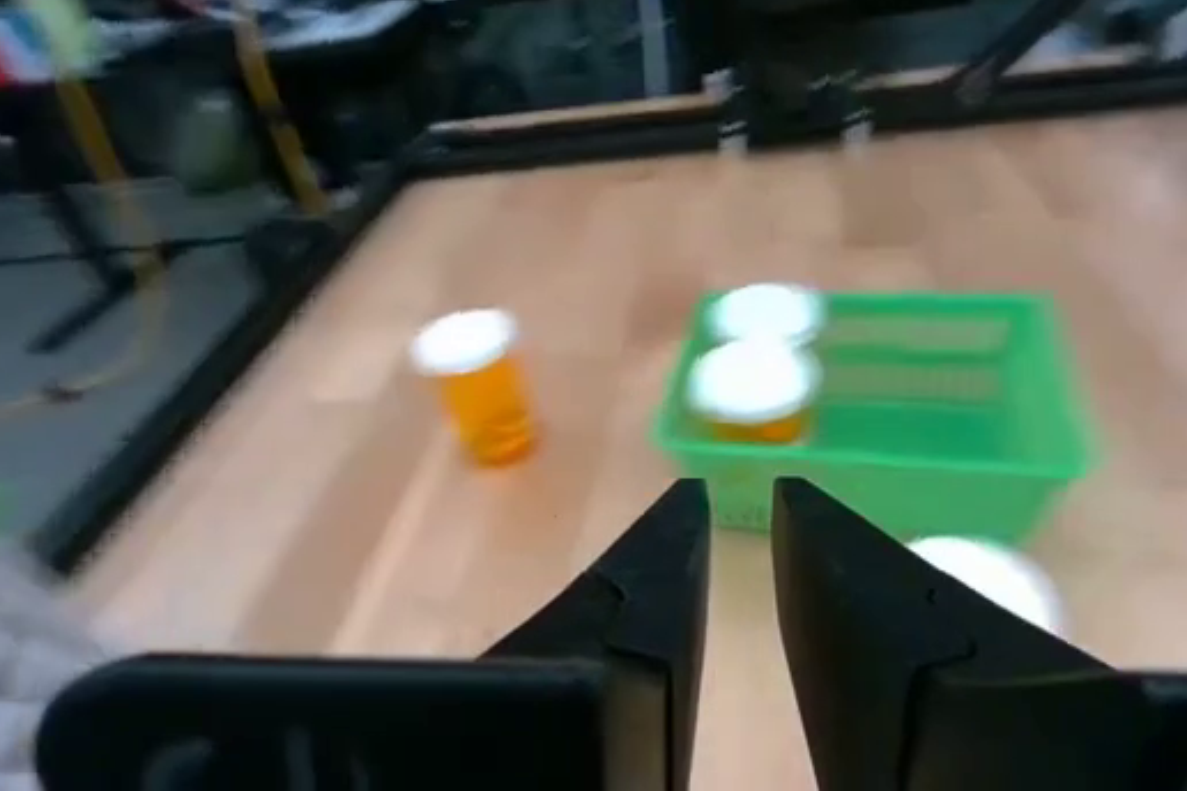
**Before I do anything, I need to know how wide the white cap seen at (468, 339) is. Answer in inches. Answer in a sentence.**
The width of the white cap seen at (468, 339) is 2 inches.

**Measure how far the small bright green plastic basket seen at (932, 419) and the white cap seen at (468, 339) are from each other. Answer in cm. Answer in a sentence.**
Measured in 3D, the distance from the small bright green plastic basket seen at (932, 419) to the white cap seen at (468, 339) is 22 centimeters.

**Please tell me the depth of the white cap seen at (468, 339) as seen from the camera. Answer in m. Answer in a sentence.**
The camera sees the white cap seen at (468, 339) at a depth of 0.34 meters.

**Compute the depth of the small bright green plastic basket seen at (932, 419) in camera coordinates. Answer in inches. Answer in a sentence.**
The camera sees the small bright green plastic basket seen at (932, 419) at a depth of 14 inches.

